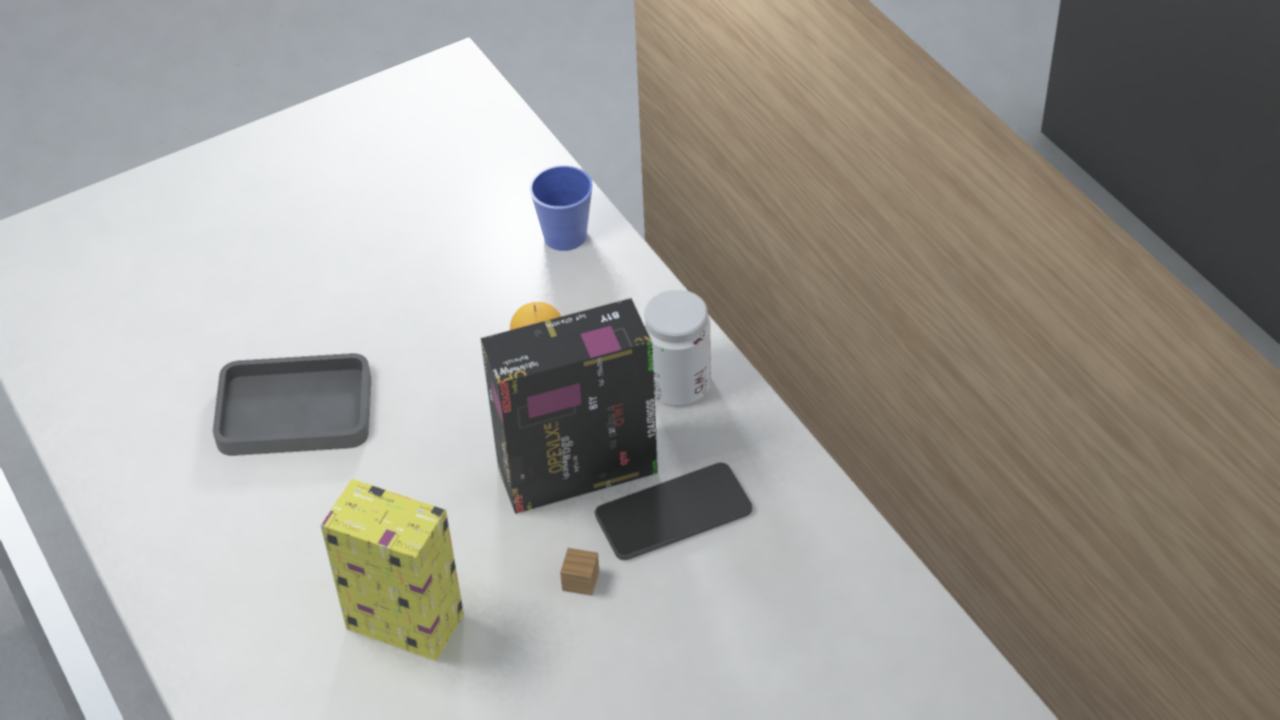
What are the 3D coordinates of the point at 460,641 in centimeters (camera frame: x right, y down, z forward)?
(-17.5, 27.5, 196.1)

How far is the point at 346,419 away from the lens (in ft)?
7.069

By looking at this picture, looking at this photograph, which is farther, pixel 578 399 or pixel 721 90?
pixel 721 90

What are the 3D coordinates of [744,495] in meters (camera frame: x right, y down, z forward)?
(0.107, 0.139, 2.060)

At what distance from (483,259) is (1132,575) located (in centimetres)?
80.5

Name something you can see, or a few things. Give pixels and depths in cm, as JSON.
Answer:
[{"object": "box", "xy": [393, 568], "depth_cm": 185.2}, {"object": "cube", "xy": [579, 571], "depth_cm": 197.4}]

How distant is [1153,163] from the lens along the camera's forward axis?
324.8 centimetres

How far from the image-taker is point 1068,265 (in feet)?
6.632

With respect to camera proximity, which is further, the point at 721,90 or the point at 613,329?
the point at 721,90

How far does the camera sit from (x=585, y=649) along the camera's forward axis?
1950mm

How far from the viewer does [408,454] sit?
2123mm

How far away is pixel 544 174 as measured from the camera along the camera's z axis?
2300 mm

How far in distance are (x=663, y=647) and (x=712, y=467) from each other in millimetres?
223

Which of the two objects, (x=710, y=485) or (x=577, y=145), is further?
(x=577, y=145)

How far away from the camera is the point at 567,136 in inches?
139.46

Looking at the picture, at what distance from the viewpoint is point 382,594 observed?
189.5 centimetres

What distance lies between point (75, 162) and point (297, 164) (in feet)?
4.109

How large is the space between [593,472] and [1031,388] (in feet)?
1.638
